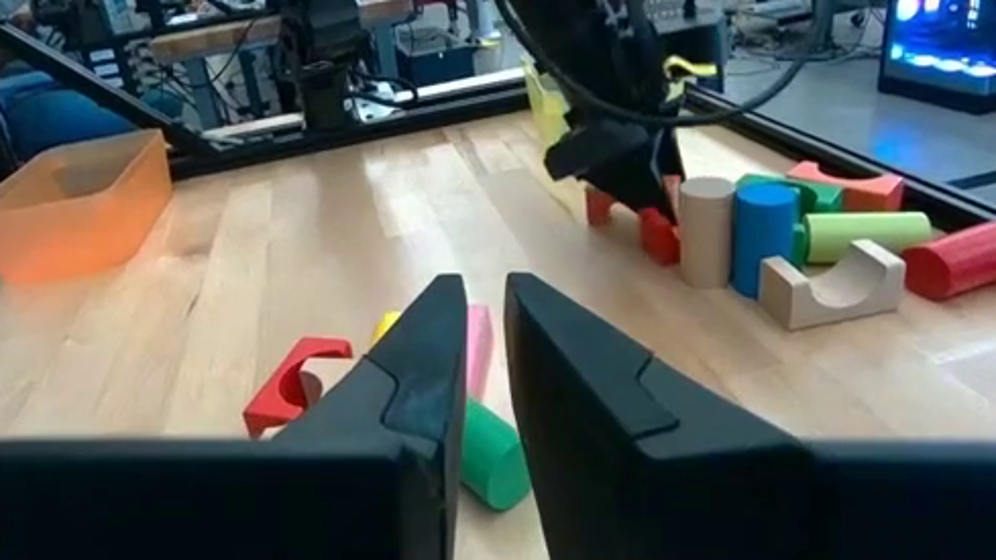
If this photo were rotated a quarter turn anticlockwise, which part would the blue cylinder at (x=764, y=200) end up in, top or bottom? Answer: top
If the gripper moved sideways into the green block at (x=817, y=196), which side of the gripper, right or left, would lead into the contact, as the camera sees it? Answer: right
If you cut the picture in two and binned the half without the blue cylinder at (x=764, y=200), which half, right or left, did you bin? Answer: left
